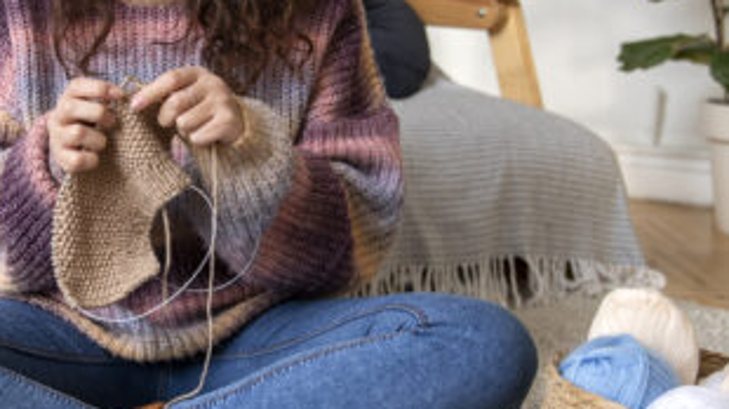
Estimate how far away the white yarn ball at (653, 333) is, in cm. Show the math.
Edge pixels: (594, 311), (700, 360)
Physical size ≈ 9.3 cm
Size in the image = sqrt((700 - 594)^2 + (360 - 311)^2) = 117 px
Focal length ≈ 1260 px
Distance = focal length * physical size / size in the image = 1260 * 9.3 / 117 = 100.2 cm
